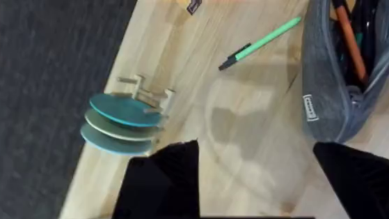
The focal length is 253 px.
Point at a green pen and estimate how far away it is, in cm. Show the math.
Position in the image: (259, 43)
Edge pixels: (219, 67), (300, 16)
Size in the image = sqrt((300 - 219)^2 + (67 - 16)^2) = 96 px
Real size ≈ 14.5 cm
Distance from the camera = focal length * real size / size in the image = 253 * 14.5 / 96 = 38.2 cm
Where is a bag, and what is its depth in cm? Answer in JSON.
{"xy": [324, 90], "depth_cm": 32.7}
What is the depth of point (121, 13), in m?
1.458
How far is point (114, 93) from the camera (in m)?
0.426
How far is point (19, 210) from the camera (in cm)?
182.7
